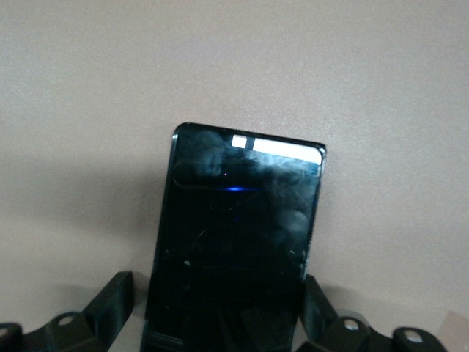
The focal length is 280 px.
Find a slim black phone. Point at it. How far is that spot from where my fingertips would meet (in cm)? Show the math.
Where the fingertips would meet: at (217, 280), depth ≈ 16.4 cm
Slim black phone: at (225, 292), depth ≈ 13.2 cm
Ahead = object depth - fingertip depth = 13.2 - 16.4 = -3.2 cm
Right of the fingertips ≈ 0.6 cm
Down from the fingertips ≈ -0.6 cm
Straight-line distance = sqrt(ahead^2 + right^2 + down^2) = sqrt((-3.2)^2 + 0.6^2 + (-0.6)^2) = 3.3 cm
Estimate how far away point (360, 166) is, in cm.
14.2
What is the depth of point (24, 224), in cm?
14.6
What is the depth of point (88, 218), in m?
0.15
